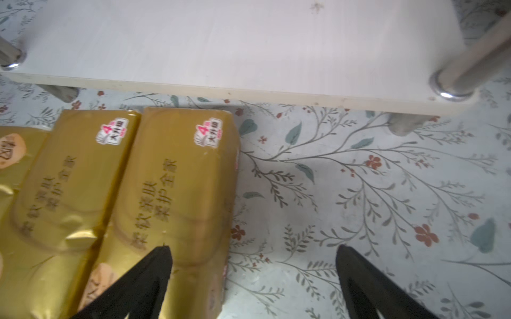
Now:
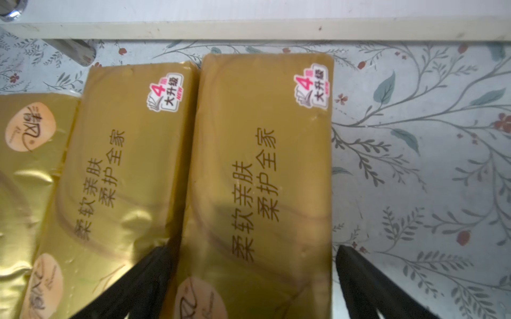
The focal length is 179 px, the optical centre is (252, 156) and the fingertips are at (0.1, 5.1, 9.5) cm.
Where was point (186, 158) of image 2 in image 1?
[119, 178]
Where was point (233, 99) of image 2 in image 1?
[154, 139]
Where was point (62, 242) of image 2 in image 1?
[9, 239]
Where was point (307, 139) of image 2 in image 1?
[199, 168]
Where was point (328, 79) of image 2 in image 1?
[221, 128]
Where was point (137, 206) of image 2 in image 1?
[73, 212]
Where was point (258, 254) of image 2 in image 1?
[150, 245]
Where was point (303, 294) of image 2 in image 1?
[177, 274]
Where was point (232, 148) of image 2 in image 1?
[145, 172]
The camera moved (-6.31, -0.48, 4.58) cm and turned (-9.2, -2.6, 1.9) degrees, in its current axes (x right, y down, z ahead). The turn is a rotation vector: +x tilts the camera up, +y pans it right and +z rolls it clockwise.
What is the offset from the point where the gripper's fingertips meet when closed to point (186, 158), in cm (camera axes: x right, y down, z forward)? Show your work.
In image 1: (119, 178)
Lens distortion: small
Without the rotation = (119, 178) rotated by (9.2, 2.6, -1.9) degrees = (133, 153)
Parallax in x = 133 - 186 = -53 px
Pixels from centre = 133 - 252 = -119 px
Depth = (focal length · move right - pixels from centre · move ahead) / parallax = (179 · (-6.31) - (-119) · 4.58) / (-53) = (-1129.49 - (-545.02)) / (-53) = -584.47 / (-53) = 11.0 cm
Right of the camera = (x - centre x) · depth / focal length = (186 - 252) · 11.0 / 179 = -4.1 cm
Down from the camera = (y - centre y) · depth / focal length = (158 - 156) · 11.0 / 179 = 0.1 cm
Offset = (right, down, depth) - fingertips = (-4.1, 0.1, 11.0) - (0.1, 5.1, 9.5) = (-4.2, -5.0, 1.5) cm
If I closed now, would that point be between the fingertips? no
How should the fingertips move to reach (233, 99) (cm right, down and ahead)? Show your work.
In image 1: (154, 139)
Lens distortion: small
Without the rotation = (154, 139) rotated by (9.2, 2.6, -1.9) degrees = (161, 113)
Parallax in x = 161 - 233 = -72 px
Pixels from centre = 161 - 252 = -91 px
Depth = (focal length · move right - pixels from centre · move ahead) / parallax = (179 · (-6.31) - (-91) · 4.58) / (-72) = (-1129.49 - (-416.78)) / (-72) = -712.71 / (-72) = 9.9 cm
Right of the camera ≈ -1.1 cm
Down from the camera ≈ -2.9 cm
Offset = (right, down, depth) - fingertips = (-1.1, -2.9, 9.9) - (0.1, 5.1, 9.5) = (-1.2, -8.0, 0.4) cm
If I closed now, would that point be between the fingertips? no
